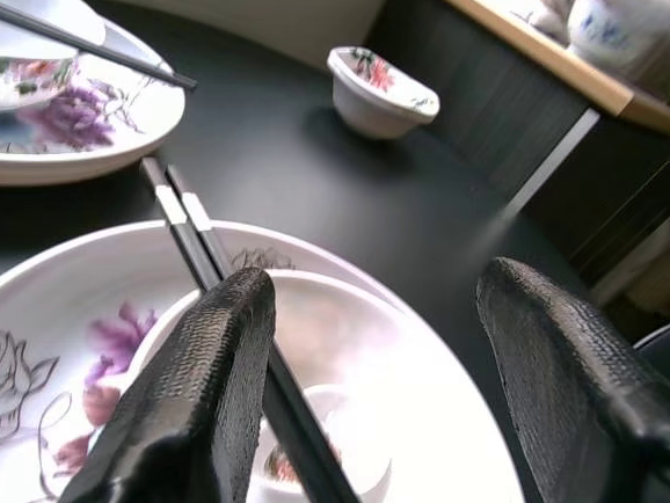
Between the chopsticks at x=217, y=267 and the spot at x=252, y=238, the one that comes first in depth is the chopsticks at x=217, y=267.
The difference in camera distance, the spot at x=515, y=86 minus the spot at x=39, y=359, is 39.5 centimeters.
From the look of it, the small bowl at x=339, y=325 is 20.7 centimeters from the camera.
